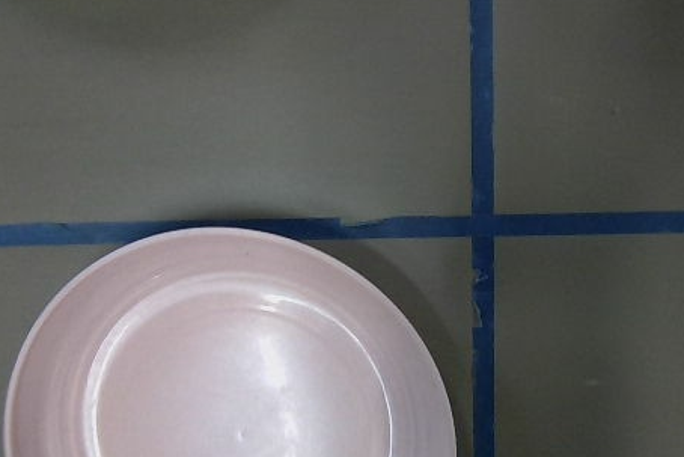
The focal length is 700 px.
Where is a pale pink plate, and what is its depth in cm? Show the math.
Pixel: (216, 377)
Opposite edges: (6, 409), (454, 454)
Span in the image = √((454 − 6)² + (454 − 409)²) = 450 px
Real span ≈ 18.7 cm
Distance from the camera = focal length × real span ÷ span in the image = 700 × 18.7 ÷ 450 = 29.1 cm
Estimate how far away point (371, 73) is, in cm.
27.1
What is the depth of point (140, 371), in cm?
28.9
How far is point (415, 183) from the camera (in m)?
0.277
